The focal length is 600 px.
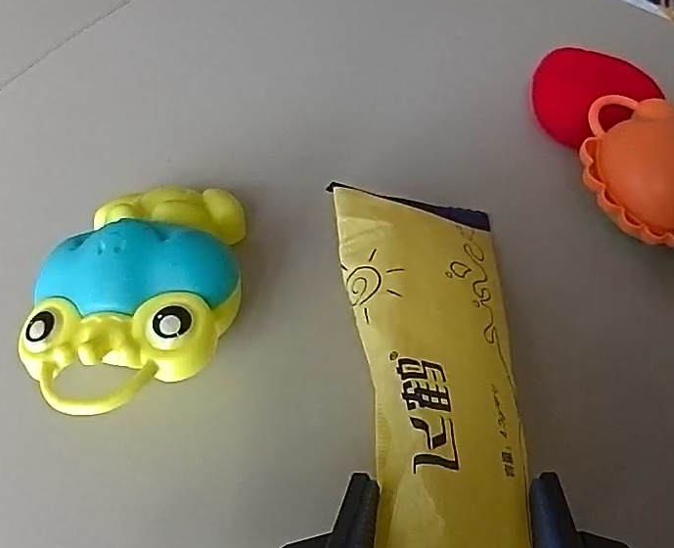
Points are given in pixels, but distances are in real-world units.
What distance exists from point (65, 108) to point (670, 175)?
22.6 centimetres

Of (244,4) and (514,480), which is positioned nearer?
(514,480)

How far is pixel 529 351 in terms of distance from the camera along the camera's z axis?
14.5 centimetres

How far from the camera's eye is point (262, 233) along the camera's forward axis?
175 millimetres

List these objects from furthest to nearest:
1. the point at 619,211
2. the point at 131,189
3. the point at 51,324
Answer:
1. the point at 131,189
2. the point at 619,211
3. the point at 51,324

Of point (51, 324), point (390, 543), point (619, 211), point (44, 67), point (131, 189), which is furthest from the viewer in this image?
point (44, 67)

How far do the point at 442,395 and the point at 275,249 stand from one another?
76mm

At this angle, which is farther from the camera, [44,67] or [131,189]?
[44,67]

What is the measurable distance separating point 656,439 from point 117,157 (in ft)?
0.630

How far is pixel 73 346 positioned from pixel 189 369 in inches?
1.09

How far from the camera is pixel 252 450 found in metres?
0.134

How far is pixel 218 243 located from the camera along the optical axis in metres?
0.145

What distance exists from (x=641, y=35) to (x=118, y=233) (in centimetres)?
24.4

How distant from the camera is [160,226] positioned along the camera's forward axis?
5.59 inches

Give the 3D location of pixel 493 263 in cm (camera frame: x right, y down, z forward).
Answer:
(4.0, -0.3, 15.2)

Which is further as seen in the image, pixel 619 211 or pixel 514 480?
pixel 619 211

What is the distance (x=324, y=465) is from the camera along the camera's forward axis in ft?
0.428

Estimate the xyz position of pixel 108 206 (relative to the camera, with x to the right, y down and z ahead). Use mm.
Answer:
(-64, -20, 160)

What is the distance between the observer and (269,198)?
7.25 inches

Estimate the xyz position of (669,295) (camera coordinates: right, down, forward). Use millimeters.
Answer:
(94, 4, 153)

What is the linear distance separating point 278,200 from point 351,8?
0.422 feet

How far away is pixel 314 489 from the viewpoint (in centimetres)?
12.7

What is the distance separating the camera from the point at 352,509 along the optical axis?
0.098 meters
